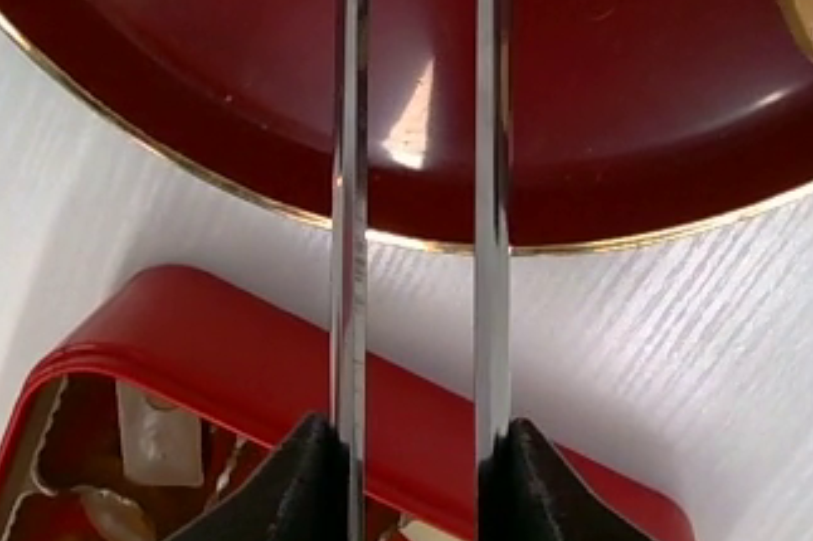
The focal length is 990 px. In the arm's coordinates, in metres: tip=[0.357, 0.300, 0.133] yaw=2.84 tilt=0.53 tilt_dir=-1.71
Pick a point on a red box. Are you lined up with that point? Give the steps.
Red box: pixel (232, 351)
Where the gripper would land: (460, 257)
Error right in the image ~ -0.054 m
Error up in the image ~ -0.024 m
Image right, in the arm's axes = (cos(yaw), sin(yaw)) = (cos(2.84), sin(2.84)) = (-0.955, 0.297)
Image up, in the arm's axes = (-sin(yaw), cos(yaw)) = (-0.297, -0.955)
Move = error right * image right + error up * image up = -0.054 * (-0.955, 0.297) + (-0.024) * (-0.297, -0.955) = (0.059, 0.007) m
New position = tip + move = (0.357, 0.300) + (0.059, 0.007) = (0.416, 0.307) m
Length of the move = sqrt(0.059**2 + 0.007**2) = 0.059 m
Lined up (within 0.02 m)? 0.059 >= 0.02, so no
